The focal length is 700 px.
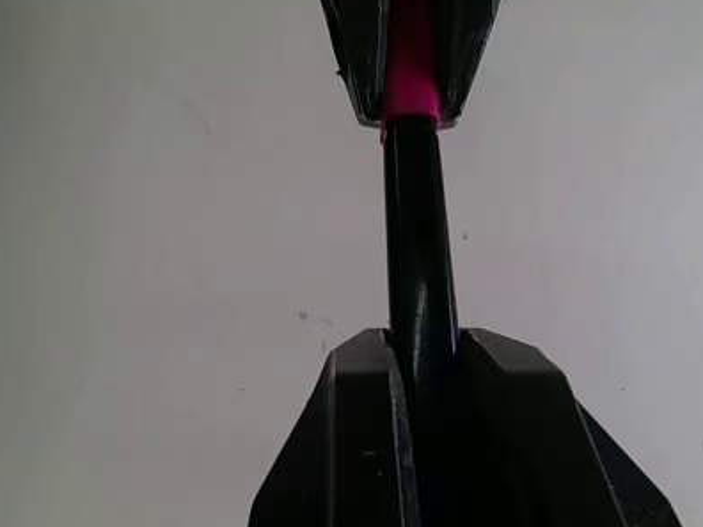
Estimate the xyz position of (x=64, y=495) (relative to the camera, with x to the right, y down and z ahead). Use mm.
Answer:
(-68, 55, 158)

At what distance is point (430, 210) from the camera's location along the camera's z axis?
10.1cm

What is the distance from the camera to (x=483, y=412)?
7.4 cm

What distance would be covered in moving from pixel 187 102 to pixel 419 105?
126mm

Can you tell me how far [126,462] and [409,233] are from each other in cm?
10.5

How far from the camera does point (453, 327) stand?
94 millimetres

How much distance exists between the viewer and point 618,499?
6.2cm

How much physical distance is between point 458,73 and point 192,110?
4.93 inches

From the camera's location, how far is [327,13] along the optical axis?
0.11 metres

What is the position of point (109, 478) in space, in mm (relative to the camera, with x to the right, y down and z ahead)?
(-59, 52, 163)

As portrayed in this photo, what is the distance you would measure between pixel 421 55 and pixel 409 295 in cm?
3.9

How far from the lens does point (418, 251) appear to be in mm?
99

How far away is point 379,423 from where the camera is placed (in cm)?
6.9

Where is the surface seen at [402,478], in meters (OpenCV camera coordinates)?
(0.005, 0.020, 0.063)

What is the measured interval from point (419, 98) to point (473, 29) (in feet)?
0.04

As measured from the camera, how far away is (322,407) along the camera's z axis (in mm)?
73

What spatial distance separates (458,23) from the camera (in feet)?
0.35
